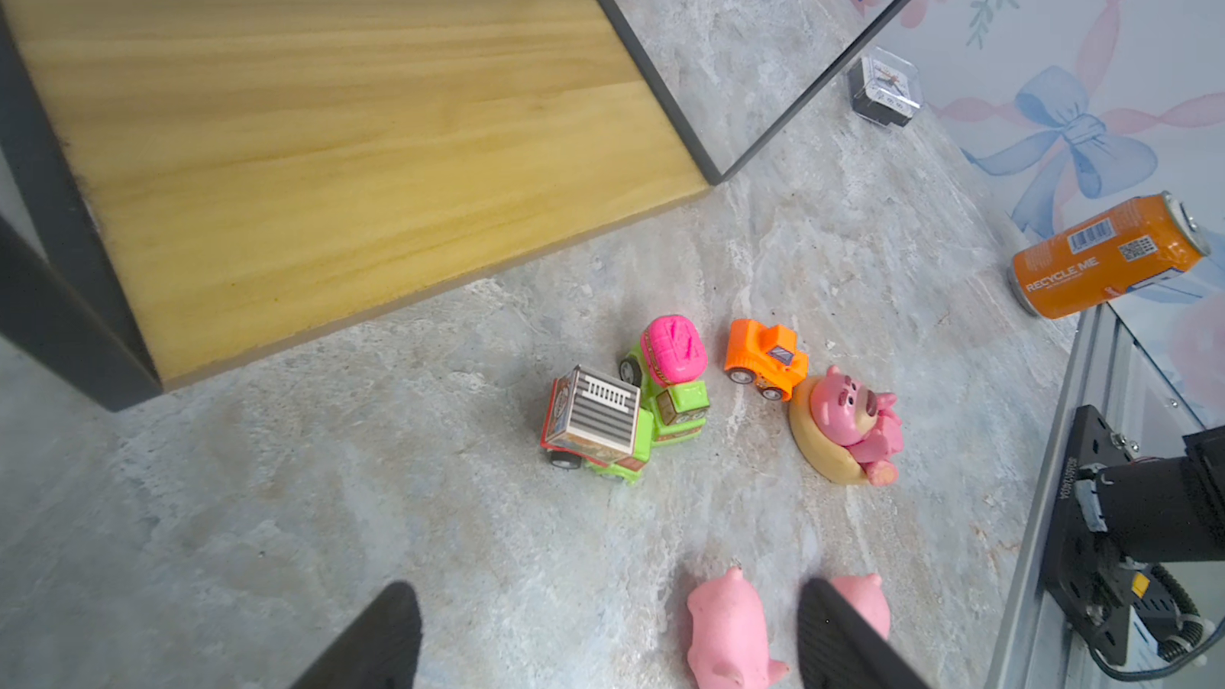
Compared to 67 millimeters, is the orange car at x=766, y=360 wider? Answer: no
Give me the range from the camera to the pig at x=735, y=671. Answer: 194 millimeters
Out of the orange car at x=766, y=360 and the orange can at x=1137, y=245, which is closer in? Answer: the orange car
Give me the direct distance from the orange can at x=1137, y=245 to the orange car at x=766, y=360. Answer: 370 millimeters
